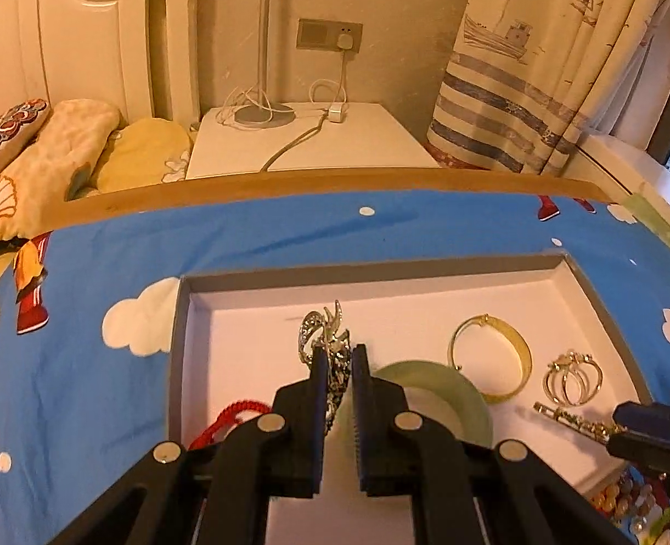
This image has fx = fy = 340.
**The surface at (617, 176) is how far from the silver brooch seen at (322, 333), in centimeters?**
around 59.4 cm

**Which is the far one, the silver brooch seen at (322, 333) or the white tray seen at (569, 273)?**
the white tray

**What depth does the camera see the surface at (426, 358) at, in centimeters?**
around 19.5 cm

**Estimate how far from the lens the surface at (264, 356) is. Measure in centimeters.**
around 18.4 cm

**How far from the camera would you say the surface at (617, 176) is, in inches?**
around 16.8 in

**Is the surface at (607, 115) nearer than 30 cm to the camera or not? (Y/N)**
N

